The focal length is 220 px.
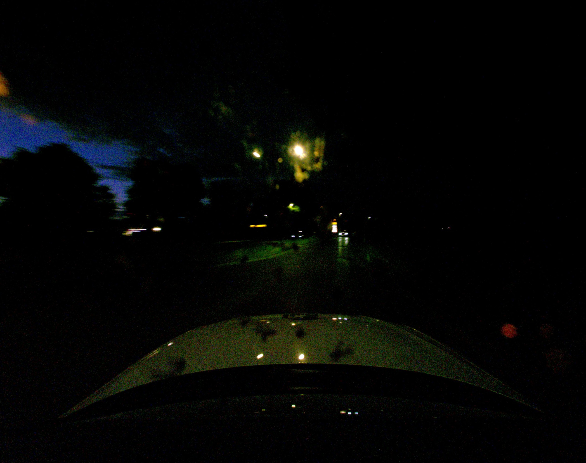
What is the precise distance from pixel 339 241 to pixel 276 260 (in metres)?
17.1

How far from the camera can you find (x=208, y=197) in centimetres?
4102

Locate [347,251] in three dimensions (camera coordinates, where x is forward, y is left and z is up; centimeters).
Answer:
(1547, -353, -148)

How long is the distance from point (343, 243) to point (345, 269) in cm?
1488

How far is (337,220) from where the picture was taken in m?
76.6

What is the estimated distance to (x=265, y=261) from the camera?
403 inches

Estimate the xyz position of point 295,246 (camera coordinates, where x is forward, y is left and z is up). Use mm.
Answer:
(18051, 165, -1357)

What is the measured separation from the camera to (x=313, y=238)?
26.1 metres

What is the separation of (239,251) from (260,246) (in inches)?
93.0

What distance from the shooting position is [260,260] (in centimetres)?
1041

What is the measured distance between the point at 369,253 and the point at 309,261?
2878 millimetres

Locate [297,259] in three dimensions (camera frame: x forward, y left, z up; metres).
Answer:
(11.16, -0.04, -1.46)

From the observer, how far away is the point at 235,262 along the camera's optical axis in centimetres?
965

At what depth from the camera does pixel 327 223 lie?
70358 mm

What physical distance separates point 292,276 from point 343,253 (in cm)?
775

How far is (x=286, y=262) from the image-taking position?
32.4ft

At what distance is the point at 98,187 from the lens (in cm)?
2603
